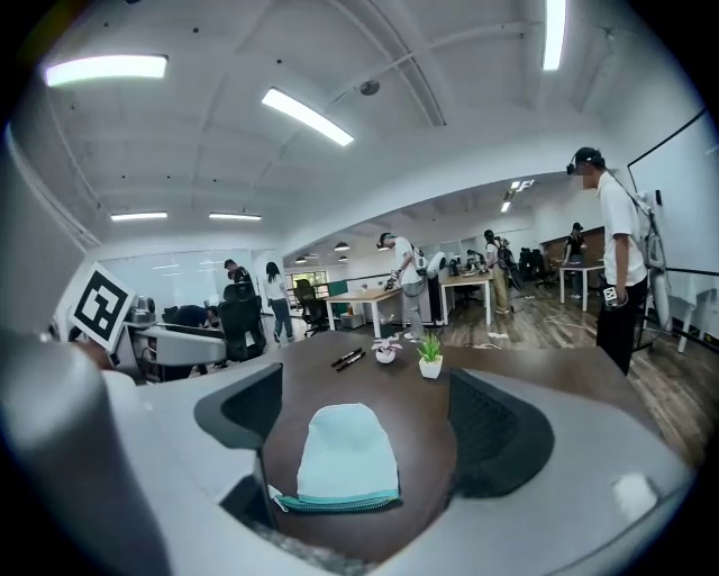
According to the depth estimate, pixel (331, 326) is 2.7 metres from the camera.
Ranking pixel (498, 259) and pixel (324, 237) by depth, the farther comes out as pixel (324, 237).
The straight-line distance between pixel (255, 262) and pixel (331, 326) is 3.3 metres.
